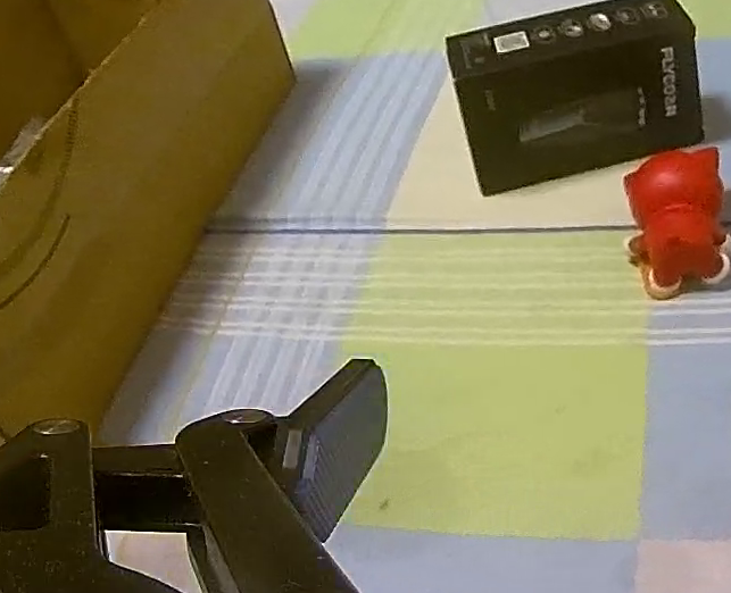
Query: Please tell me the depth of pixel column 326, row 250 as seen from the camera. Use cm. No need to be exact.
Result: It's about 47 cm away.
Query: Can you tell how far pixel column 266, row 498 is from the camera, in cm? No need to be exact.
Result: Approximately 8 cm.
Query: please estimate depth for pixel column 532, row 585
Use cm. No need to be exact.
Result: It's roughly 30 cm from the lens.
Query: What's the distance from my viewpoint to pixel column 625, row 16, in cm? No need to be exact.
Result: Around 40 cm.
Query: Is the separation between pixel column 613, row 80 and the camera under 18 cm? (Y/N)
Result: N.
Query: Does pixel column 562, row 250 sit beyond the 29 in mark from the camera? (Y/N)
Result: N.
